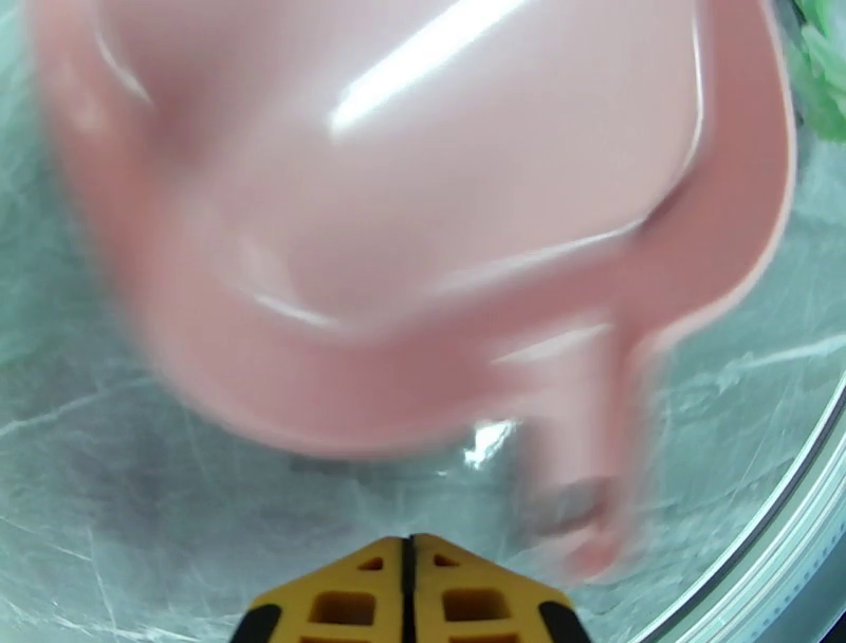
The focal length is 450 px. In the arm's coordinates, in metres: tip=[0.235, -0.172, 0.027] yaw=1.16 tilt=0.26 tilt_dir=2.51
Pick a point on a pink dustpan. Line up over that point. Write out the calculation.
Pink dustpan: at (383, 224)
Going straight down, the gripper lands at: (416, 490)
Error right in the image ≈ -0.008 m
Error up in the image ≈ 0.068 m
Image right, in the arm's axes = (cos(yaw), sin(yaw)) = (cos(1.16), sin(1.16)) = (0.399, 0.917)
Image up, in the arm's axes = (-sin(yaw), cos(yaw)) = (-0.917, 0.399)
Move = error right · image right + error up · image up = -0.008 · (0.399, 0.917) + 0.068 · (-0.917, 0.399) = (-0.066, 0.020) m
New position = tip + move = (0.235, -0.172) + (-0.066, 0.020) = (0.169, -0.152) m
Length of the move = √((-0.066)² + 0.020²) = 0.069 m
Lined up before moving (within 0.02 m)? 0.069 ≥ 0.02, so no
